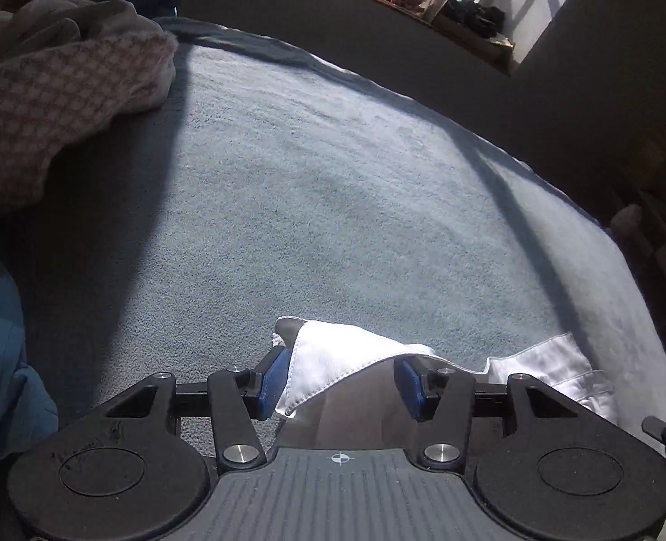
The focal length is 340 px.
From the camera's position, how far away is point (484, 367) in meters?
0.23

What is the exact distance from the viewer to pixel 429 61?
1.03 m

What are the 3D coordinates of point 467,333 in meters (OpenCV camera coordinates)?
(0.102, 0.048, 0.242)

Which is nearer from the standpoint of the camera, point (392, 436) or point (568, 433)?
point (568, 433)

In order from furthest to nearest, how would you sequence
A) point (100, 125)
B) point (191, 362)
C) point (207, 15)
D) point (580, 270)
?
point (207, 15) > point (580, 270) > point (100, 125) > point (191, 362)

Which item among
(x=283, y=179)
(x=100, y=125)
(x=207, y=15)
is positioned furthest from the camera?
(x=207, y=15)

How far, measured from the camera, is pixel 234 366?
0.16 m

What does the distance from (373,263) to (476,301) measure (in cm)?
10.0

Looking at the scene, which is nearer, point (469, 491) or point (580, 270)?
point (469, 491)

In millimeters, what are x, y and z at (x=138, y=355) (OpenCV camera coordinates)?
(-96, 41, 145)

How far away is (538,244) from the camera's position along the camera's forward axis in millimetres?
399

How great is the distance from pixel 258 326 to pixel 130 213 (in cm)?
11.5

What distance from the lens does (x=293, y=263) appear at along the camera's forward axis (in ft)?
0.72

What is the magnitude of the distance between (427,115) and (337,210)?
1.244ft

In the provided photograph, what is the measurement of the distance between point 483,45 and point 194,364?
4.782 feet

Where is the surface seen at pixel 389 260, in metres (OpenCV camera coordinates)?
(0.043, -0.008, 0.256)

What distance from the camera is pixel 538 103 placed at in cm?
105.4

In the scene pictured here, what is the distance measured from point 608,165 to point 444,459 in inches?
66.81

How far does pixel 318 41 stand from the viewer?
995 millimetres

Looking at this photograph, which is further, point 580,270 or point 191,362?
point 580,270

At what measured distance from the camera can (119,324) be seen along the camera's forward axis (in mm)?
150

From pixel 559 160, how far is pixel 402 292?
4.651 feet

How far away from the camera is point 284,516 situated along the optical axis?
1.75 inches
